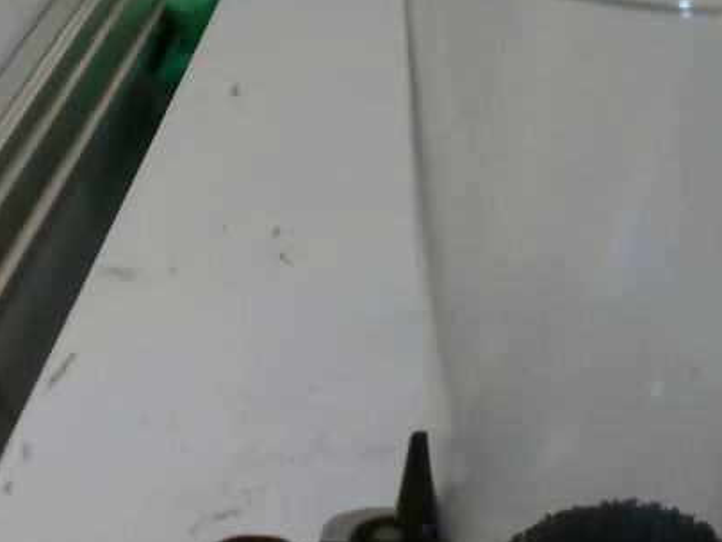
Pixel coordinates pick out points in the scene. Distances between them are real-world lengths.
<question>Tell me the distance between point (32, 528) and point (88, 418). Tell me briefly.</question>
<answer>Somewhere around 4.7 centimetres.</answer>
<question>I need the actual distance from point (246, 207) to point (20, 498), not the on-screen one. Tell me briefly.</question>
<answer>I'd say 15.3 centimetres.</answer>
<question>Compute the depth of point (88, 418) in camera coordinates. Tell me briefly.</question>
<answer>Looks like 40.3 centimetres.</answer>
<question>Tell me the distance between the camera and point (32, 528). Tell me briefly.</question>
<answer>37.1 centimetres, roughly.</answer>
